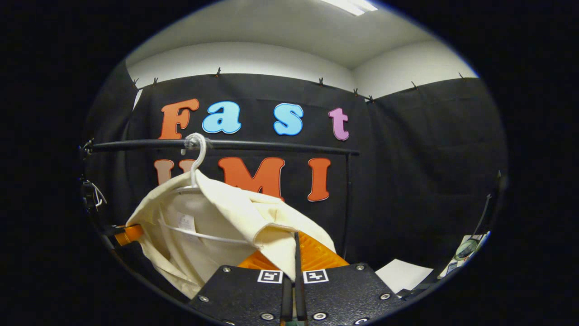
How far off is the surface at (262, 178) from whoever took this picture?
approximately 33.9 inches

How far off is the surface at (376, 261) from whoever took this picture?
approximately 38.4 inches

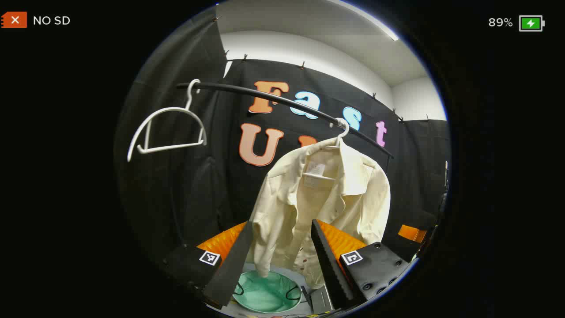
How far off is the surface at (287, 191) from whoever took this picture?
approximately 14.4 inches

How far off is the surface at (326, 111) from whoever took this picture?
approximately 36.5 inches

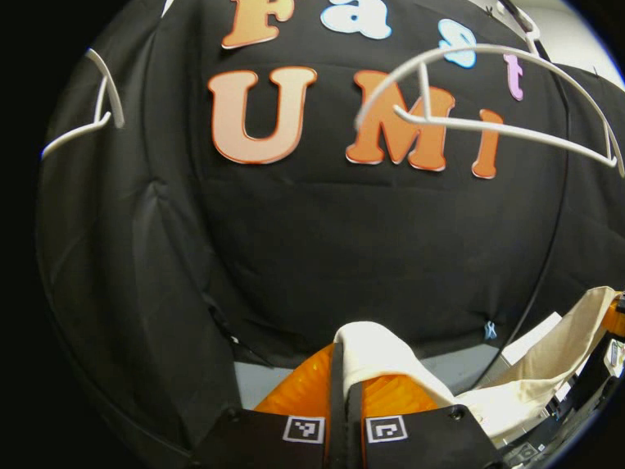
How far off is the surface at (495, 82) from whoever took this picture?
approximately 24.1 inches

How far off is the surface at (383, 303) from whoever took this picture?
approximately 38.0 inches

